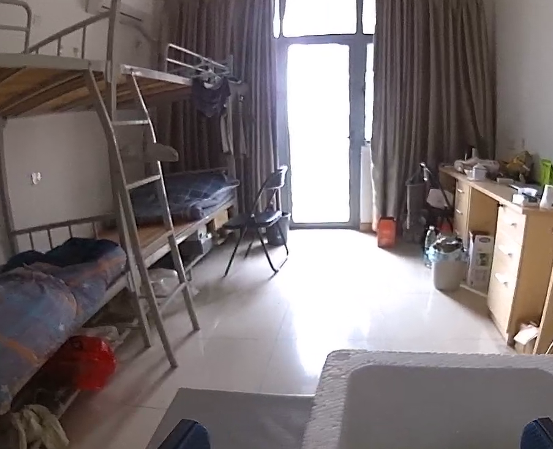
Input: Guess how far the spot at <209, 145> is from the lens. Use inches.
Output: 146.6 in
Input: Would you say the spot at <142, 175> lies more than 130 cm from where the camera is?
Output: yes
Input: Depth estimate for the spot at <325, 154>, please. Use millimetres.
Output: 3726 mm
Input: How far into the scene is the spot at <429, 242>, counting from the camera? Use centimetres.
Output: 257.4 cm
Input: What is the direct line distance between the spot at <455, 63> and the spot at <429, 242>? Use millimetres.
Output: 1892 mm
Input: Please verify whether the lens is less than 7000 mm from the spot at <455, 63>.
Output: yes
